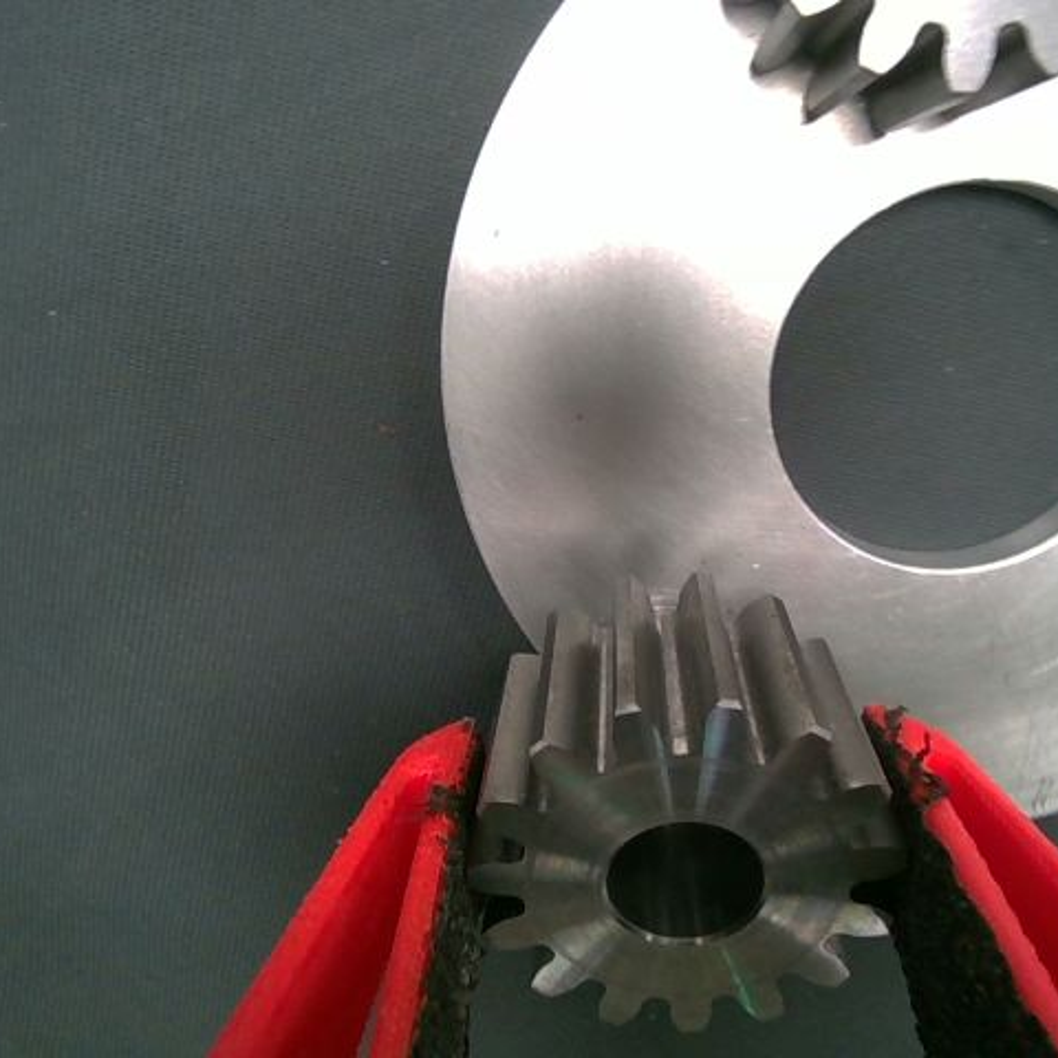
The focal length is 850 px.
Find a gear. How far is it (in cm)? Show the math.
Location: (684, 810)
Edge pixels: (486, 778), (893, 827)
Apparent span = sqrt((893 - 486)^2 + (827 - 778)^2) = 410 px
Physical span ≈ 3.8 cm
Depth = focal length * physical span / apparent span = 850 * 3.8 / 410 = 7.9 cm
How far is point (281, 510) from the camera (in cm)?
12.6
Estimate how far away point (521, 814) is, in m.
0.08
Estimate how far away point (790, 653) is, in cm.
8.6
